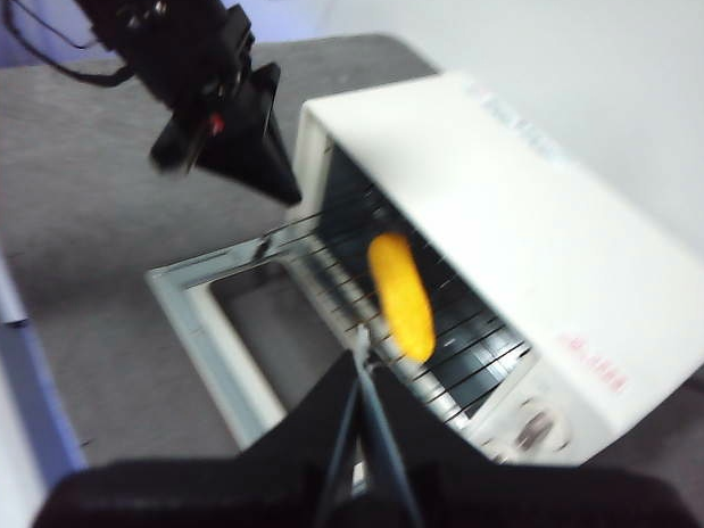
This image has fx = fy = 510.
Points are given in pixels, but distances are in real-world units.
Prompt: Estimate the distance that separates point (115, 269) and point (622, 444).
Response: Roughly 56.2 centimetres in a straight line.

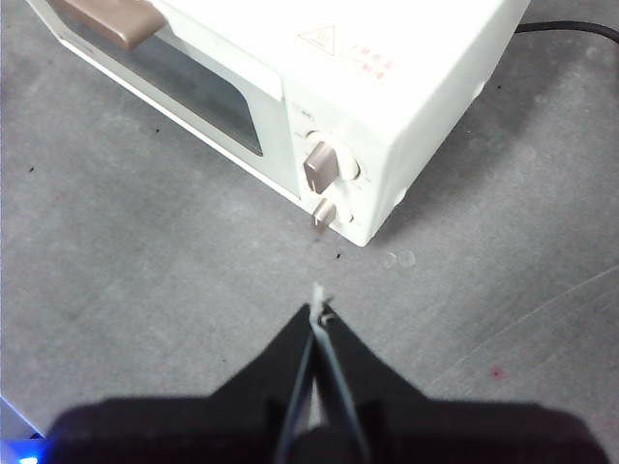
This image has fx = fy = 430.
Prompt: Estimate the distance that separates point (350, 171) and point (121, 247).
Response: Roughly 24.8 centimetres in a straight line.

